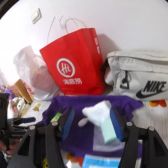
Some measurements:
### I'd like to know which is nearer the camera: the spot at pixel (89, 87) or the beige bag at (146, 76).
the beige bag at (146, 76)

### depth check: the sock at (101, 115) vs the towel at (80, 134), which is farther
the towel

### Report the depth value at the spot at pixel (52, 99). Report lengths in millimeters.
374 millimeters

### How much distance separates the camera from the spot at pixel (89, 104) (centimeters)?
31.1 centimeters

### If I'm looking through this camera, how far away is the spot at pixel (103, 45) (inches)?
12.5 inches

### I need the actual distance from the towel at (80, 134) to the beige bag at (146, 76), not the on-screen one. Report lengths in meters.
0.280 meters

